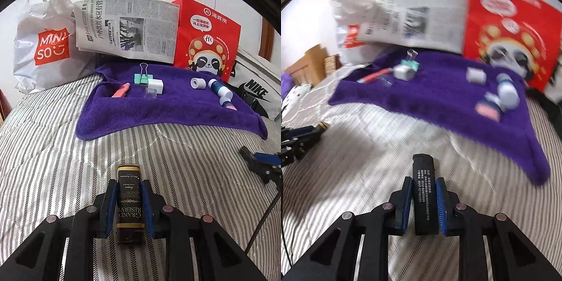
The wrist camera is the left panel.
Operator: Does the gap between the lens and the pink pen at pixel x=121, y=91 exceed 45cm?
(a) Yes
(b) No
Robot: b
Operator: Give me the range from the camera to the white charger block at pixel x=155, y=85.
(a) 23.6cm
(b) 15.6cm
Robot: a
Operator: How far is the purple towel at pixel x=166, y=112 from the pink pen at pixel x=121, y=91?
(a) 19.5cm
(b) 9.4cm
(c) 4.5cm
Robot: b
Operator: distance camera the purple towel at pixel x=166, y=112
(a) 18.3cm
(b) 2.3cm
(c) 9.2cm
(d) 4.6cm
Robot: a
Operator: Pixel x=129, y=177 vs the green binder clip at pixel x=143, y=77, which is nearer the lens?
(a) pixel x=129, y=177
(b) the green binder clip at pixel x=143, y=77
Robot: a
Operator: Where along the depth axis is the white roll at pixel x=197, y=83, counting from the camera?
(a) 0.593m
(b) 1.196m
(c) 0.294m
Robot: c
